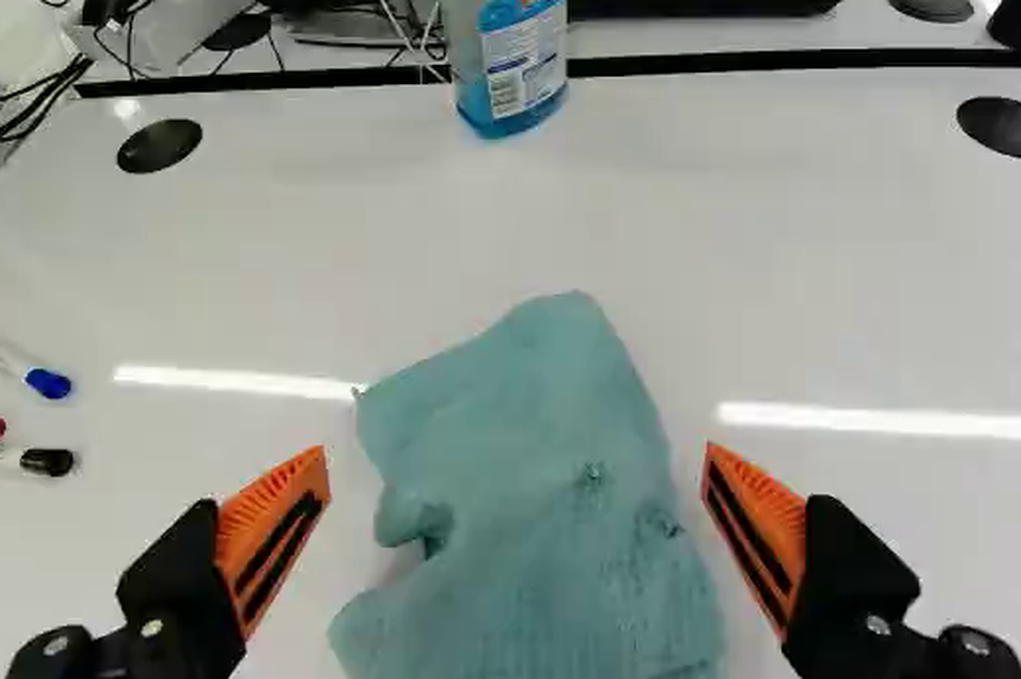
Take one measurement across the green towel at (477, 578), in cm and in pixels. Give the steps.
Real size: about 17.6 cm
Endpoints: (332, 623), (674, 518)
Size in the image = sqrt((674 - 332)^2 + (623 - 518)^2) = 358 px
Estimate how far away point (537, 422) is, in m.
0.26
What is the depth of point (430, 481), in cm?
23.7
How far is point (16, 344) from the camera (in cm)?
36.7
